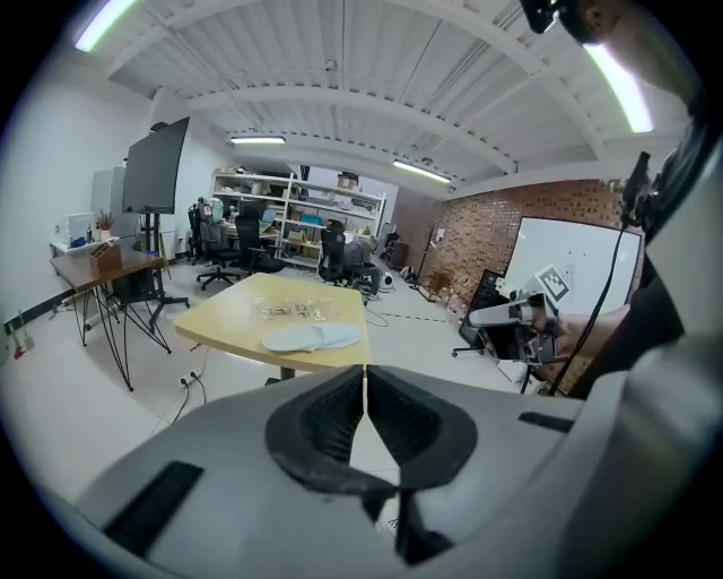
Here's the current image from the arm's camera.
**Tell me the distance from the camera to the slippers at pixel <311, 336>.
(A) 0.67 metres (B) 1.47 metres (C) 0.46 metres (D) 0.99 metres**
C

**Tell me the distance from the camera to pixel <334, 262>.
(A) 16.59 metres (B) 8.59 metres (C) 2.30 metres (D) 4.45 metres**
C

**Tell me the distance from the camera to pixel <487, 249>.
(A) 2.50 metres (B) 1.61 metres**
A

